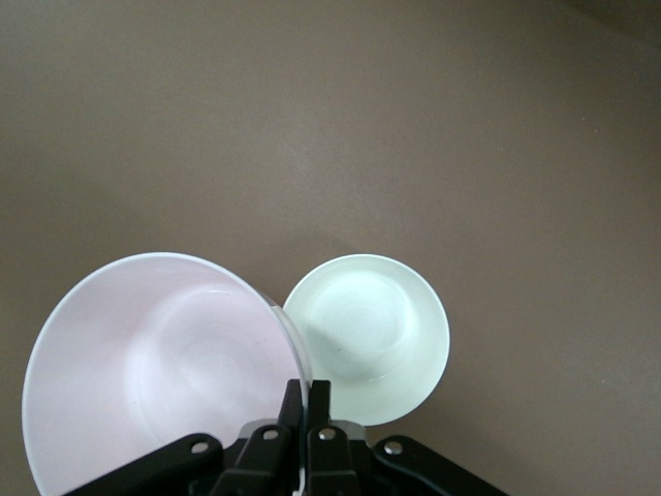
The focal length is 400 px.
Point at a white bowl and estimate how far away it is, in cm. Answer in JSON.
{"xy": [372, 336], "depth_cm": 31.0}
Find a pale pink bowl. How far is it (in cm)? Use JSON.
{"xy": [155, 362], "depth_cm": 19.9}
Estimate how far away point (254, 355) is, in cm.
19.9
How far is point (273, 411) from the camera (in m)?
0.199
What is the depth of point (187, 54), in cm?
32.2
